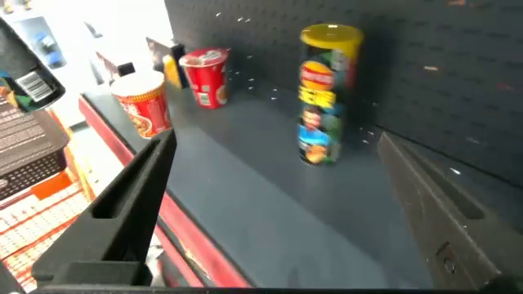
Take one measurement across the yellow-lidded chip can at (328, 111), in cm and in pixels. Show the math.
True size ≈ 20.3 cm
Endpoints: (326, 162), (332, 24)
Apparent size = sqrt((332 - 326)^2 + (162 - 24)^2) = 138 px
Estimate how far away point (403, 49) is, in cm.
36.4
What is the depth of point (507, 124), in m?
0.323
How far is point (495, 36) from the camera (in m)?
0.291
